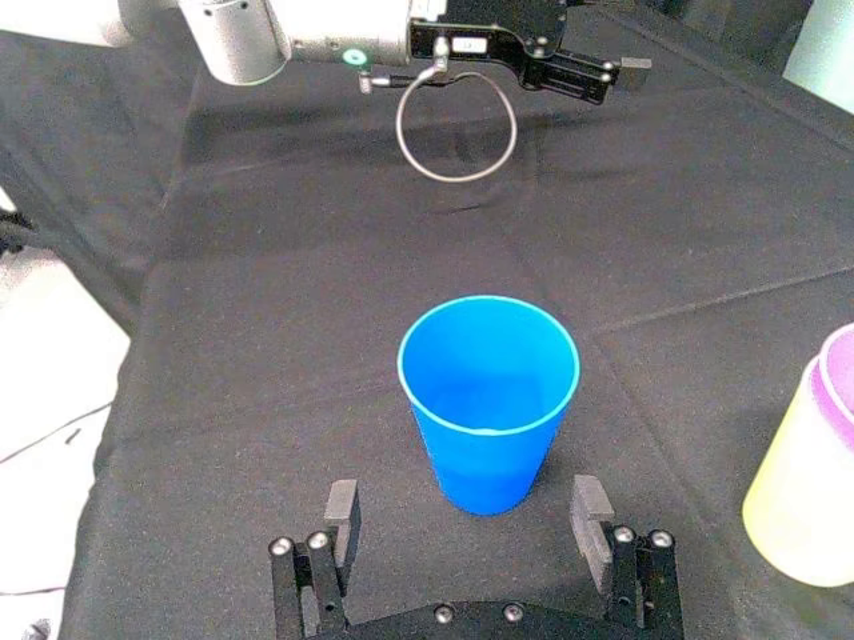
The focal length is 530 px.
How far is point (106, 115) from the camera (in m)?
0.807
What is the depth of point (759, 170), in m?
0.411
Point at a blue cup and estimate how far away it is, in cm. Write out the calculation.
Location: (487, 363)
Endpoints: (464, 299), (532, 483)
Apparent size = sqrt((532 - 464)^2 + (483 - 299)^2) = 196 px
Actual size ≈ 7.9 cm
Distance = focal length * actual size / apparent size = 530 * 7.9 / 196 = 21.4 cm
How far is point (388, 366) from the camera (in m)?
0.291
